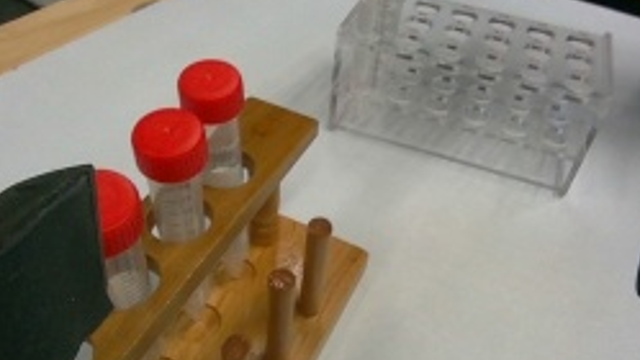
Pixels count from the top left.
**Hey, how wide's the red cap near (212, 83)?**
Roughly 20 mm

